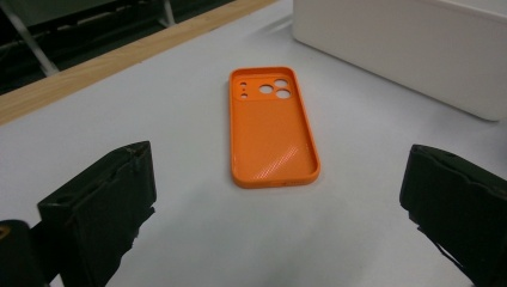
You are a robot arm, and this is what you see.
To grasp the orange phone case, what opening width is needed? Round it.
8cm
